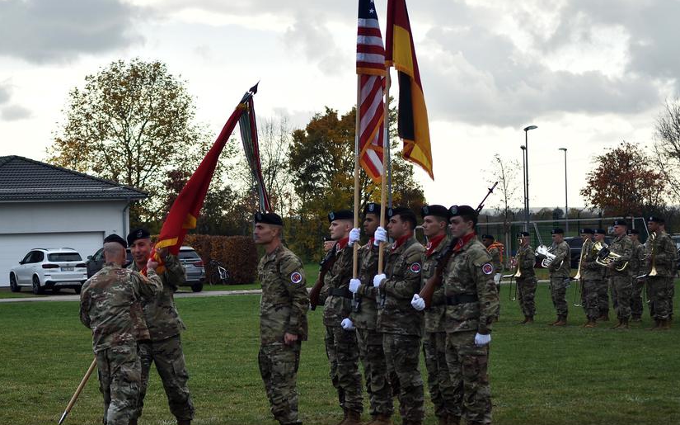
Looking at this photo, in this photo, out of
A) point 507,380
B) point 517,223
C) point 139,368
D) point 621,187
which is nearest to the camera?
point 139,368

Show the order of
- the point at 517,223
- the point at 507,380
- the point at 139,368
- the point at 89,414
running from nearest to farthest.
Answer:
1. the point at 139,368
2. the point at 89,414
3. the point at 507,380
4. the point at 517,223

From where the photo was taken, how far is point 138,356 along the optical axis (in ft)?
28.0

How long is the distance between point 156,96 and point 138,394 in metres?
49.9

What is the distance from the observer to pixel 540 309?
25.9 meters

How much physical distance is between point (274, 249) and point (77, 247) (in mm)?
35635

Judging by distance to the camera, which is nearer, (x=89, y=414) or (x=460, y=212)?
(x=460, y=212)

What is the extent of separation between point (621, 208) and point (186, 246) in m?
28.7

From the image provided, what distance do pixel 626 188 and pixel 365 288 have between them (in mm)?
49763

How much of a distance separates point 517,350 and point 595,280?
5.32 metres

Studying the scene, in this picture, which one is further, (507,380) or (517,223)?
(517,223)

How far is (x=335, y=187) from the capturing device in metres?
58.6

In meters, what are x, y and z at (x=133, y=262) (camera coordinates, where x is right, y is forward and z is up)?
(-2.07, 9.62, -0.50)

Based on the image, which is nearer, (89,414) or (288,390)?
(288,390)

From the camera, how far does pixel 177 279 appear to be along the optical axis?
9283 mm

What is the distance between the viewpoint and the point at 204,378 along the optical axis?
13.6 metres

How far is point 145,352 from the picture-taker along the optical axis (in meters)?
8.95

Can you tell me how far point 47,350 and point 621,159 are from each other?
45.9 metres

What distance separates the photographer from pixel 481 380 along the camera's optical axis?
8.75 m

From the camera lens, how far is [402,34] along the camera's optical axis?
34.5 ft

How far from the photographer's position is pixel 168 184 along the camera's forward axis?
185ft

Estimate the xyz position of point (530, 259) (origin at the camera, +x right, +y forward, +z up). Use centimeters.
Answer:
(434, 2187, -107)

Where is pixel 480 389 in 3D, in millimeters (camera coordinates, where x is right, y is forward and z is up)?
(1287, 8756, -1610)
